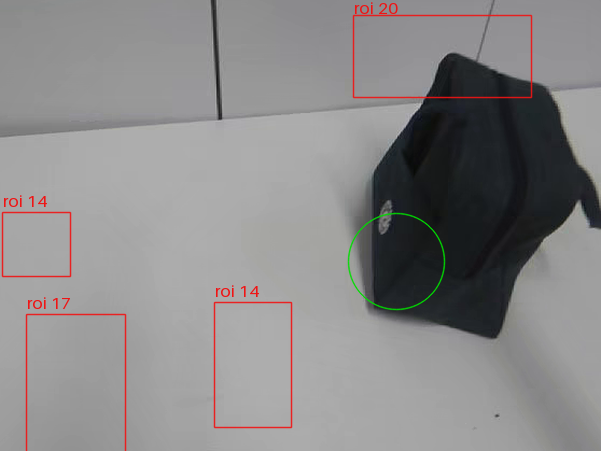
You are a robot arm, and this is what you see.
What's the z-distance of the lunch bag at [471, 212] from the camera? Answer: Its depth is about 0.328 metres.
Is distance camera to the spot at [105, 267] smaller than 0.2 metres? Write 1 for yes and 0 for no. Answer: 0
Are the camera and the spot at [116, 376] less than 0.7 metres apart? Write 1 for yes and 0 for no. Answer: 1
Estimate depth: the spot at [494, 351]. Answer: 0.398 metres, roughly.
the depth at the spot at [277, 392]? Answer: Somewhere near 0.369 metres.
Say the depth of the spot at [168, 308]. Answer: Roughly 0.411 metres from the viewpoint.
